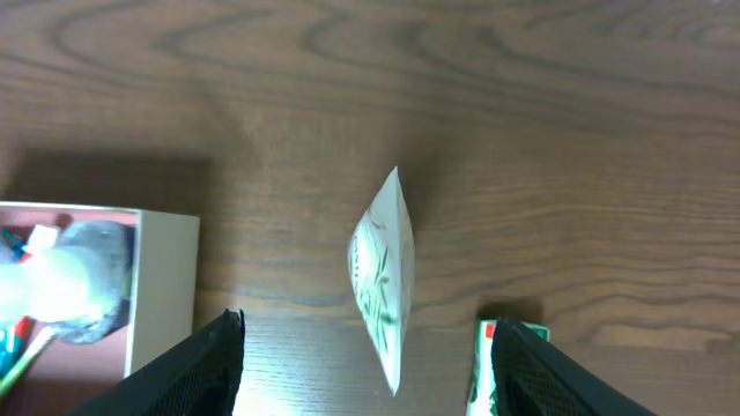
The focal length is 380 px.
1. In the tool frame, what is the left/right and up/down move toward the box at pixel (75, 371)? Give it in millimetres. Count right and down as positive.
(-254, 194)
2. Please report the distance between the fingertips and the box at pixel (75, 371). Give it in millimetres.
359
